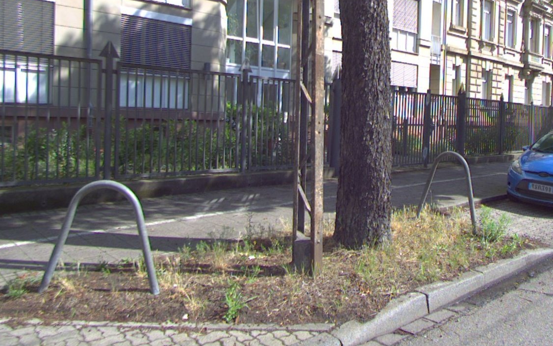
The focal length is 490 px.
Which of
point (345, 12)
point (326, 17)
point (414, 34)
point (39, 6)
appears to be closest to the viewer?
point (326, 17)

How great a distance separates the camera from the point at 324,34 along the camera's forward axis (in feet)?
13.3

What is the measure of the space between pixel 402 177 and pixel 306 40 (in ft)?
22.6

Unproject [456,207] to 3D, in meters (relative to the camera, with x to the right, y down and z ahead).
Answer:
(3.00, 0.55, 7.98)

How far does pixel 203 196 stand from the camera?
806 cm

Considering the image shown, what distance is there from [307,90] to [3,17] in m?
10.2

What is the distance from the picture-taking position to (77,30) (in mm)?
12498

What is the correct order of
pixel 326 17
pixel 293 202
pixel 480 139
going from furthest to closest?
pixel 480 139, pixel 293 202, pixel 326 17

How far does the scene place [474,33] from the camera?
24780 millimetres

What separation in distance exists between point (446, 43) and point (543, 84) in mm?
14615

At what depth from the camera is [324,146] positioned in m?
4.18

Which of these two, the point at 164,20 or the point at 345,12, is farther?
the point at 164,20

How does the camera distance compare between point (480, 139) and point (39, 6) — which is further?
point (480, 139)

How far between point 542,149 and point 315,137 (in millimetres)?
6584

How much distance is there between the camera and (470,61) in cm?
2495

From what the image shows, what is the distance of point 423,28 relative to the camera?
2192cm

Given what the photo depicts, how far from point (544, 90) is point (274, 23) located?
2517cm

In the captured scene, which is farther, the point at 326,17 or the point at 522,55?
the point at 522,55

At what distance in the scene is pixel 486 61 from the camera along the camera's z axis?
85.0 ft

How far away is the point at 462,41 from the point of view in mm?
24409

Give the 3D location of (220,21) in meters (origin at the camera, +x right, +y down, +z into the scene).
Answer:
(-1.76, -4.57, 15.16)

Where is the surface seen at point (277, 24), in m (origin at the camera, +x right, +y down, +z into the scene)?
(0.05, -5.76, 19.36)

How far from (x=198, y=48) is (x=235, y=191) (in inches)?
297
